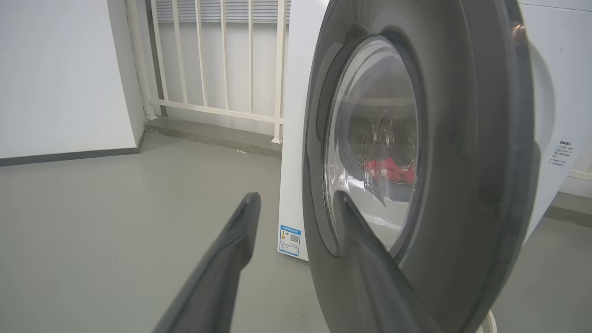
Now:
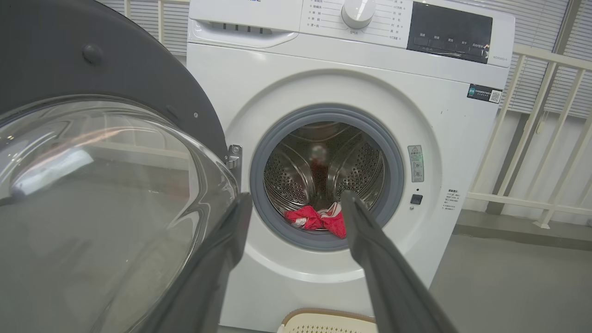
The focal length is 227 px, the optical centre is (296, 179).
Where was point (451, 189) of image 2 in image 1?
[563, 141]
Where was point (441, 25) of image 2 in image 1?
out of view
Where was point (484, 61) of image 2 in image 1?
out of view
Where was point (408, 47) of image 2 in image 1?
out of view
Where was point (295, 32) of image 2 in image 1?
out of view
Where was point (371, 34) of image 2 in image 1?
out of view
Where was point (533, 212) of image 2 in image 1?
out of view
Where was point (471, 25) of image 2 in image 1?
out of view
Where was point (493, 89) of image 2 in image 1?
out of view
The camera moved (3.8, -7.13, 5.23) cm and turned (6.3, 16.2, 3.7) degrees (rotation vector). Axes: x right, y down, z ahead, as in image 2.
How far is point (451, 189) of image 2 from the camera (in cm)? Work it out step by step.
Same point in image 1: (563, 141)
Lens distortion: too large to triangulate
Depth ≈ 47.3 cm
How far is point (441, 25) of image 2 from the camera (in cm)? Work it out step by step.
Same point in image 1: out of view, so can't triangulate
Depth ≈ 38.6 cm
